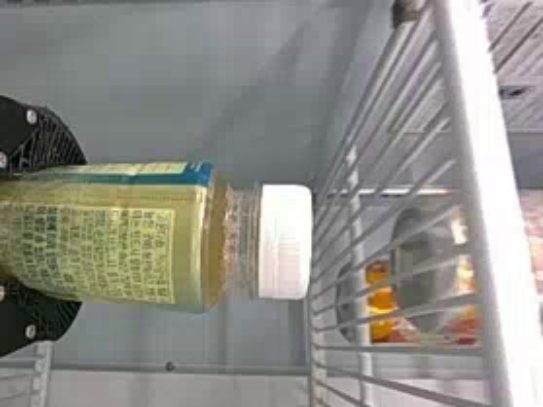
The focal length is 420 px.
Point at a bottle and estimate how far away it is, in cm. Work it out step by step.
Location: (106, 232)
Endpoints: (88, 166), (88, 300)
Apparent size = 300 - 166 = 134 px
Actual size ≈ 4.8 cm
Depth = focal length * actual size / apparent size = 420 * 4.8 / 134 = 15.0 cm
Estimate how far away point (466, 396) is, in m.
0.413
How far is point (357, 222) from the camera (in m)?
0.291
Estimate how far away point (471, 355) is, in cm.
41.7
